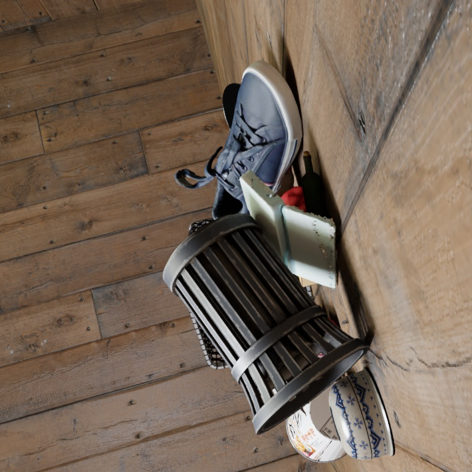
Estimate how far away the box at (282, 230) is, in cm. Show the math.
Opposite edges: (247, 171), (336, 286)
Physical size parallel to the image plane: about 18.8 cm
Apparent size = sqrt((336 - 247)^2 + (286 - 171)^2) = 145 px
Focal length: about 610 px
Depth = focal length * physical size / apparent size = 610 * 18.8 / 145 = 79.1 cm
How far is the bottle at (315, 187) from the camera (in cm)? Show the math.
Opposite edges: (305, 151), (319, 215)
Physical size parallel to the image plane: about 8.2 cm
Apparent size = sqrt((319 - 305)^2 + (215 - 151)^2) = 66 px
Depth = focal length * physical size / apparent size = 610 * 8.2 / 66 = 75.8 cm
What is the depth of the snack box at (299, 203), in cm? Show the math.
Opposite edges: (290, 188), (314, 285)
Physical size parallel to the image plane: about 15.7 cm
Apparent size = sqrt((314 - 290)^2 + (285 - 188)^2) = 100 px
Depth = focal length * physical size / apparent size = 610 * 15.7 / 100 = 95.8 cm
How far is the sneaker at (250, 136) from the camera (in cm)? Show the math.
Opposite edges: (292, 93), (212, 215)
Physical size parallel to the image plane: about 20.1 cm
Apparent size = sqrt((292 - 212)^2 + (215 - 93)^2) = 146 px
Depth = focal length * physical size / apparent size = 610 * 20.1 / 146 = 84.0 cm
